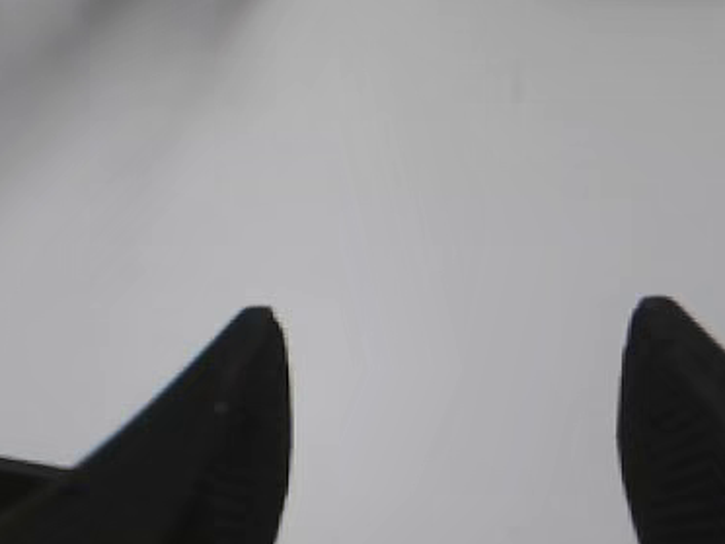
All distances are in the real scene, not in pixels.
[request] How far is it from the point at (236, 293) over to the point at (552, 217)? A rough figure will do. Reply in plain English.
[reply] It comes to 136 millimetres.
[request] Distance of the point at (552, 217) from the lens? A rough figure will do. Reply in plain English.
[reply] I'd estimate 403 millimetres.
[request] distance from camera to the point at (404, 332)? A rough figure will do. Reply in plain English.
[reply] Maybe 383 millimetres.
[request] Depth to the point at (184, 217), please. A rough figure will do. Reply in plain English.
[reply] It's roughly 427 millimetres from the lens.
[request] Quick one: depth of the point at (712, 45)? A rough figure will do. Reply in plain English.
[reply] It's roughly 444 millimetres from the lens.
